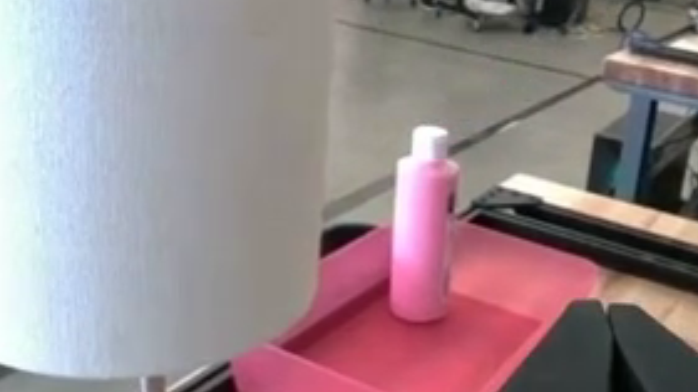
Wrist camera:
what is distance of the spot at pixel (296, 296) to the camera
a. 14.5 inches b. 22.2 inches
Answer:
a. 14.5 inches
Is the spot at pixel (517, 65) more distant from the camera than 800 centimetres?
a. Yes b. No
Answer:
b. No
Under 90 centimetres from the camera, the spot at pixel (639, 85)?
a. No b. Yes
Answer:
a. No
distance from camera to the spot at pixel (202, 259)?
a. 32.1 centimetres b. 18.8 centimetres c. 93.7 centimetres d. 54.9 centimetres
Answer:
a. 32.1 centimetres
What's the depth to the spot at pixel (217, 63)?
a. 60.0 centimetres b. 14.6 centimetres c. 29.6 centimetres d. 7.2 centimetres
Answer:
c. 29.6 centimetres
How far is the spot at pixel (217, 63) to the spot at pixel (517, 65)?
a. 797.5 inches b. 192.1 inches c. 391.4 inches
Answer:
b. 192.1 inches
